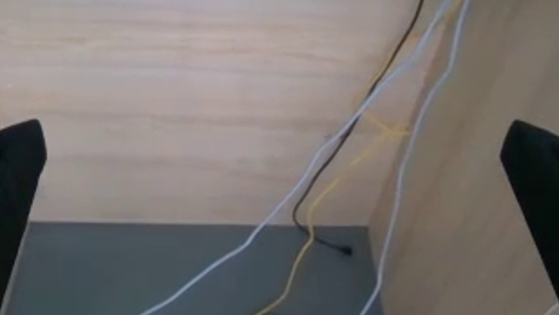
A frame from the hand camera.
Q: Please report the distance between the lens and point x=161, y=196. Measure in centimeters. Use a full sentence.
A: The estimated depth of point x=161, y=196 from the camera is 124.5 centimeters.
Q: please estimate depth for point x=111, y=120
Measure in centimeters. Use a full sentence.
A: Point x=111, y=120 appears at a camera distance of 107.8 centimeters.
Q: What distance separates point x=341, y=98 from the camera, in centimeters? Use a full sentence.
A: The distance from the camera to point x=341, y=98 is 107.9 centimeters.
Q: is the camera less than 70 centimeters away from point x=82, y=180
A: Nope.
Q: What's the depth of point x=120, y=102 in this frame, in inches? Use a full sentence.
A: In camera coordinates, point x=120, y=102 has a depth of 41.3 inches.
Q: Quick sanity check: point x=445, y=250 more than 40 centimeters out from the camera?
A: Yep.
